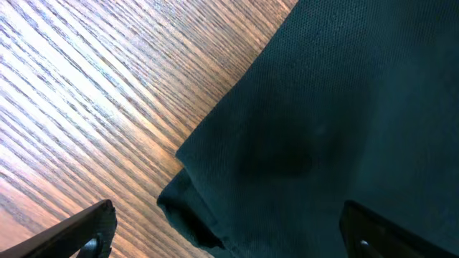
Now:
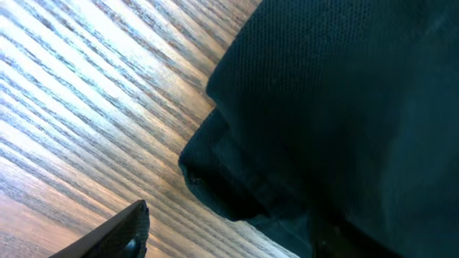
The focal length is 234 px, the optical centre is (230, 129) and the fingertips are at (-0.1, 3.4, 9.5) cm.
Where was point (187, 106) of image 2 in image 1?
[164, 165]
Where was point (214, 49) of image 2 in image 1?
[185, 131]
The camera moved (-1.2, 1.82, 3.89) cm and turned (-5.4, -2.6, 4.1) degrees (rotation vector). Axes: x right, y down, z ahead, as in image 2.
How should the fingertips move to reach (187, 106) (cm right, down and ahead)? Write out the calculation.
In image 1: (164, 165)
Lens distortion: small
With the camera's turn undone = (164, 165) rotated by (5.4, 2.6, -4.1) degrees = (178, 147)
Parallax in y = 147 - 106 = 41 px
Pixels from centre = 147 - 129 = 18 px
Depth = (focal length · move down - pixels from centre · move ahead) / parallax = (234 · 1.82 - 18 · 3.89) / 41 = (425.88 - 70.02) / 41 = 355.86 / 41 = 8.7 cm
Right of the camera = (x - centre x) · depth / focal length = (187 - 230) · 8.7 / 234 = -1.6 cm
Down from the camera = (y - centre y) · depth / focal length = (106 - 129) · 8.7 / 234 = -0.9 cm
From the fingertips = (right, down, depth) - fingertips = (-1.6, -0.9, 8.7) - (-0.1, 3.4, 9.5) = (-1.5, -4.3, -0.8) cm
Between the fingers? no
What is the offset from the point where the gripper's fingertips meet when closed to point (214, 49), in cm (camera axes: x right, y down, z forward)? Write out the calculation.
In image 1: (185, 131)
Lens distortion: small
With the camera's turn undone = (185, 131) rotated by (5.4, 2.6, -4.1) degrees = (195, 112)
Parallax in y = 112 - 49 = 63 px
Pixels from centre = 112 - 129 = -17 px
Depth = (focal length · move down - pixels from centre · move ahead) / parallax = (234 · 1.82 - (-17) · 3.89) / 63 = (425.88 - (-66.13)) / 63 = 492.01 / 63 = 7.8 cm
Right of the camera = (x - centre x) · depth / focal length = (214 - 230) · 7.8 / 234 = -0.5 cm
Down from the camera = (y - centre y) · depth / focal length = (49 - 129) · 7.8 / 234 = -2.7 cm
From the fingertips = (right, down, depth) - fingertips = (-0.5, -2.7, 7.8) - (-0.1, 3.4, 9.5) = (-0.4, -6.1, -1.7) cm
Between the fingers? no
